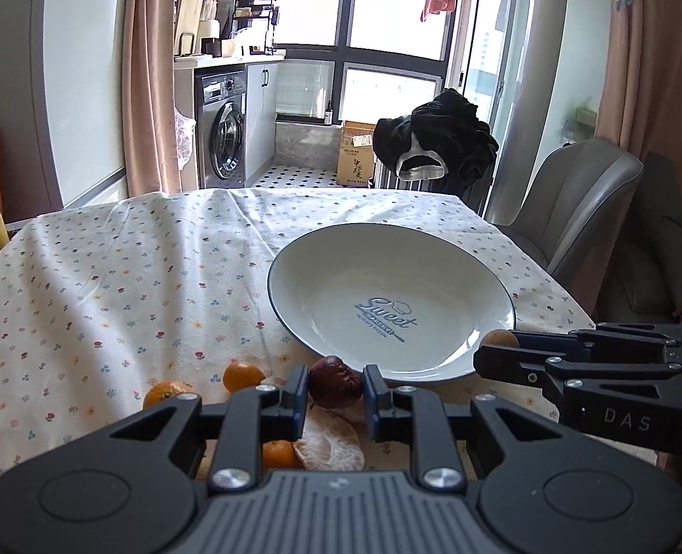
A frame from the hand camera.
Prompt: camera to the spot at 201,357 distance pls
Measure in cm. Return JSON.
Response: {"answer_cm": 25.5}

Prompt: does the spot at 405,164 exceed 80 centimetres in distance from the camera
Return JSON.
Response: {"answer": true}

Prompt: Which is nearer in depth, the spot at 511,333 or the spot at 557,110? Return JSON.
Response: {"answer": "spot at 511,333"}

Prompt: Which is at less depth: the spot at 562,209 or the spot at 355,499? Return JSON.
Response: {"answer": "spot at 355,499"}

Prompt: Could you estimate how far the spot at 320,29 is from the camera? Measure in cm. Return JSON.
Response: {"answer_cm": 231.2}

